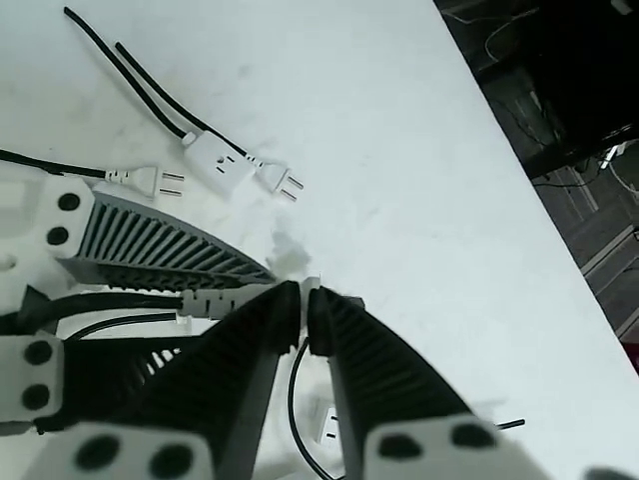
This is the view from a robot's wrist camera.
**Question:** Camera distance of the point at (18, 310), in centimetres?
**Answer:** 11.7

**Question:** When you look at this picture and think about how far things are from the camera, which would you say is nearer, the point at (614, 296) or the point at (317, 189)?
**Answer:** point at (317, 189)

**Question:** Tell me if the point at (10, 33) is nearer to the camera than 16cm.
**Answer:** no

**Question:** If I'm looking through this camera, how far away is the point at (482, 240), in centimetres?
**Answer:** 42.7

